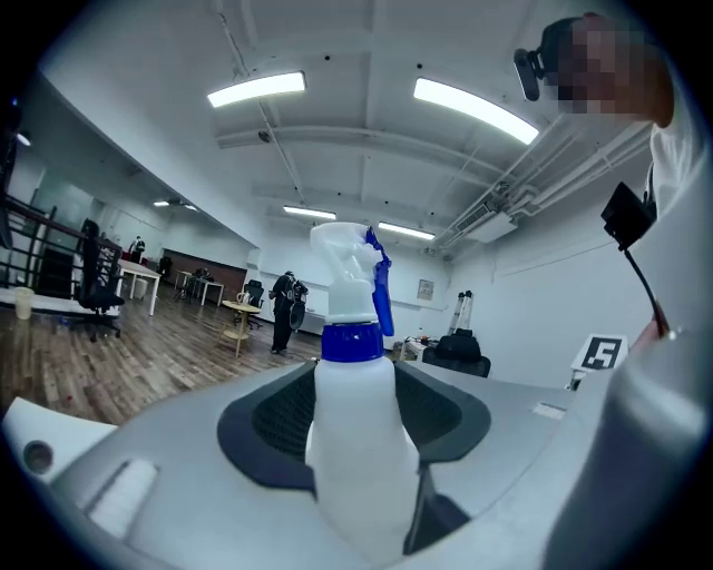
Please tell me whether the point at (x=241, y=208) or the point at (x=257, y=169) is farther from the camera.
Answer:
The point at (x=241, y=208)
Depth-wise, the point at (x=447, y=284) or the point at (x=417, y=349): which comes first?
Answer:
The point at (x=417, y=349)
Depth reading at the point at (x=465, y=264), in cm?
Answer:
375 centimetres
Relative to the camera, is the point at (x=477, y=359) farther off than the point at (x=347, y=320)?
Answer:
Yes
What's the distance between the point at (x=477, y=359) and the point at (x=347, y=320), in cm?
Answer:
138 centimetres
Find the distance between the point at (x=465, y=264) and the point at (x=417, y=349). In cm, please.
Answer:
296 centimetres
